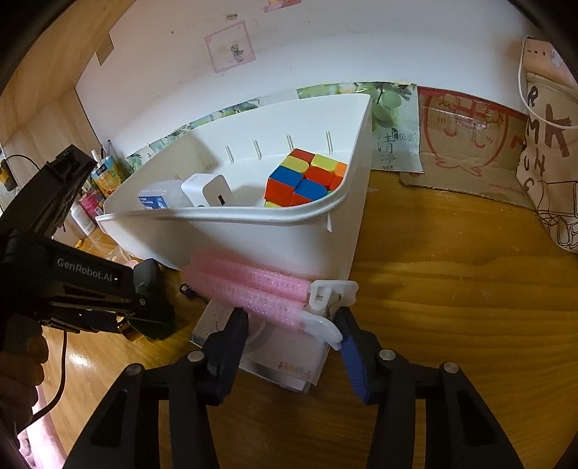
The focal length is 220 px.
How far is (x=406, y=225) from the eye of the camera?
0.179 metres

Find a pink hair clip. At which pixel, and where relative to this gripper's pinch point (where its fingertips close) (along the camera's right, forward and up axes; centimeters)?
[253, 285], offset (-2.2, -1.3, 2.1)

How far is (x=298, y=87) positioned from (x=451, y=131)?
210 millimetres

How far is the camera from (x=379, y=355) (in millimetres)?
74

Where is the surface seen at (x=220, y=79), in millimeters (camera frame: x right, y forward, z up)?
(-111, 250, 269)

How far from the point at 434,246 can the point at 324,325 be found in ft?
0.409

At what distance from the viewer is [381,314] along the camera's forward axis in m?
0.135

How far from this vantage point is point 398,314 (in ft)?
0.431

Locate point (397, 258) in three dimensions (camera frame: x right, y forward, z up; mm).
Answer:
(81, 160, -3)

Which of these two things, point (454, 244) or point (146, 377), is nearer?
point (146, 377)

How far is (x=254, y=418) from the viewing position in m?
0.108

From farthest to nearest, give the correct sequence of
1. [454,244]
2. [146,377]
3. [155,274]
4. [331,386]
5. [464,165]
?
[464,165]
[155,274]
[454,244]
[331,386]
[146,377]

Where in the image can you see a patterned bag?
(549, 152)

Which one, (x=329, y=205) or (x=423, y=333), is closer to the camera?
(x=329, y=205)

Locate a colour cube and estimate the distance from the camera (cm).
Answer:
[307, 180], 13.7 cm

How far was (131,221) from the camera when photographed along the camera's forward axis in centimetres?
15.1

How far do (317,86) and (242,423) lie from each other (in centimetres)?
35.2

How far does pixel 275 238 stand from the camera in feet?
0.329

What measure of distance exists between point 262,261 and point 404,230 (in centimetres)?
12.8

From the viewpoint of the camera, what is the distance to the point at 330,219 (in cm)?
8.7
